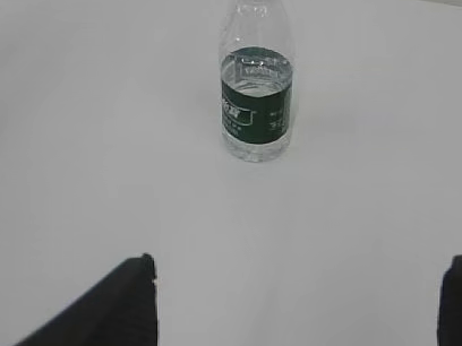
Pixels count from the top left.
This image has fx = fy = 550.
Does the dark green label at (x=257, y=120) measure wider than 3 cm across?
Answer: yes
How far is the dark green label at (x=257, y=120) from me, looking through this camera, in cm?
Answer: 44.0 cm
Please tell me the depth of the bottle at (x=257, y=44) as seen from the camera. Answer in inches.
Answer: 16.0 in
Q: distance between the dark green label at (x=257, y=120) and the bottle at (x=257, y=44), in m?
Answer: 0.063 m
